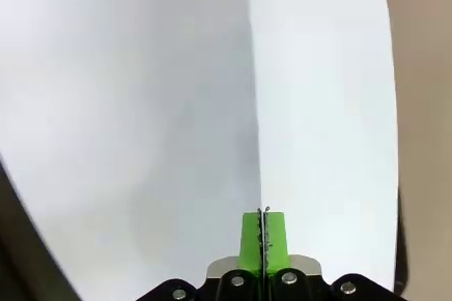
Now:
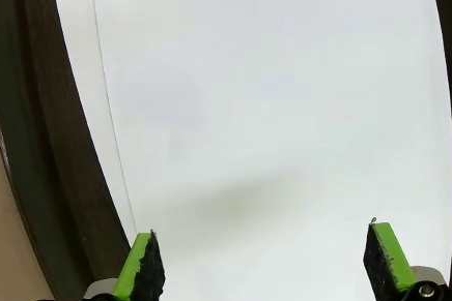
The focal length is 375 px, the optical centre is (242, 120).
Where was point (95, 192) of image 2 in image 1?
[2, 183]
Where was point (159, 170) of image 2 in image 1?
[53, 154]
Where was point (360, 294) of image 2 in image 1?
hidden
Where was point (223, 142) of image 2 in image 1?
[107, 121]
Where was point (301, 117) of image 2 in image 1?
[178, 89]
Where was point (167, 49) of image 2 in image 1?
[46, 43]
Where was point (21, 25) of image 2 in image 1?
out of view
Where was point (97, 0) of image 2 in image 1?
out of view
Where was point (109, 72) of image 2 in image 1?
out of view
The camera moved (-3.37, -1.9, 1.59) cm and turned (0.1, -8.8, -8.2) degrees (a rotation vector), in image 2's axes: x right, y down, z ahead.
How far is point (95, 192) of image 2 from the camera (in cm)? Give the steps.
Match in image 1: (2, 183)
Lens distortion: too large to triangulate
Depth ≈ 18.1 cm
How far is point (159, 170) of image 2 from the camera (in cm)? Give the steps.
Match in image 1: (53, 154)
Lens distortion: too large to triangulate
Depth ≈ 18.8 cm
